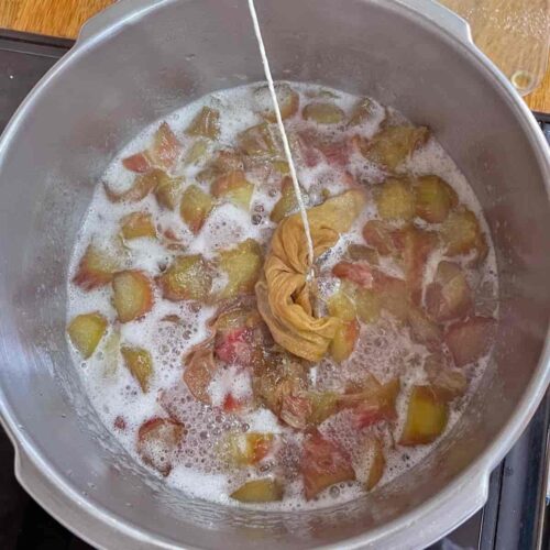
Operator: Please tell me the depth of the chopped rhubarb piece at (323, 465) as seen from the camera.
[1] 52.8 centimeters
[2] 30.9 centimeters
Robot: [1] 52.8 centimeters
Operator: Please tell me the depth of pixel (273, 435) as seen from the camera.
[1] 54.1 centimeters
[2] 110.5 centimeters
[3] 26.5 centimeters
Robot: [1] 54.1 centimeters
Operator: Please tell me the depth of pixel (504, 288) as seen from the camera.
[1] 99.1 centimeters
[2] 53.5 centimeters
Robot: [2] 53.5 centimeters
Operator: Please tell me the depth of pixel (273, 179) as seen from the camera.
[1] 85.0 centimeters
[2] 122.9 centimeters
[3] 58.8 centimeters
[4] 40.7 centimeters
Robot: [3] 58.8 centimeters
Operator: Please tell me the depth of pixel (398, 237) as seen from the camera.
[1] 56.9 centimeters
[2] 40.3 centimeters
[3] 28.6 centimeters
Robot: [1] 56.9 centimeters
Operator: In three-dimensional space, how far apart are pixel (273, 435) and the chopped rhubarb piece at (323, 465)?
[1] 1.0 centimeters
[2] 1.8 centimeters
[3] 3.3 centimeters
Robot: [3] 3.3 centimeters
